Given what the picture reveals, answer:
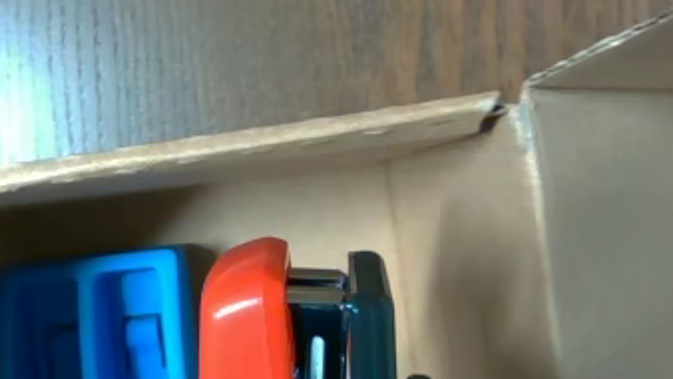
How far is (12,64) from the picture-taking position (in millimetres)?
197

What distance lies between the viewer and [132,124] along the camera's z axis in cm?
20.2

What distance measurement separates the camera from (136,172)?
4.23 inches

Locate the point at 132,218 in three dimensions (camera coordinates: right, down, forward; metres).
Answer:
(-0.063, 0.009, 0.197)

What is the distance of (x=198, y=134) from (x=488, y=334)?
0.365 ft

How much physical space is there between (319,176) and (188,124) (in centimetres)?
4.5

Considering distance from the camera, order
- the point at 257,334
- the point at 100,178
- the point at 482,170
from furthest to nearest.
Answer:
the point at 482,170 → the point at 100,178 → the point at 257,334

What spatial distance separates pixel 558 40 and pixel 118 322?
166 mm

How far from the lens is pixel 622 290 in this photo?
0.436 feet

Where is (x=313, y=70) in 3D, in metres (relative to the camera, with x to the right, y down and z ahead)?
(-0.008, -0.038, 0.208)

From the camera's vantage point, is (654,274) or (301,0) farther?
(301,0)

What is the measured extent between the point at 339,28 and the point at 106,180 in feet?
0.389

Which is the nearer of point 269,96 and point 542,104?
point 542,104

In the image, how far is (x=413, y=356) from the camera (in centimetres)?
20.1

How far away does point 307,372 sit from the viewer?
8.3cm

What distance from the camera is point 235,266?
0.284 feet

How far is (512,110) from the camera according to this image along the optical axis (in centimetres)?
11.6

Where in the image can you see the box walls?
(632, 234)
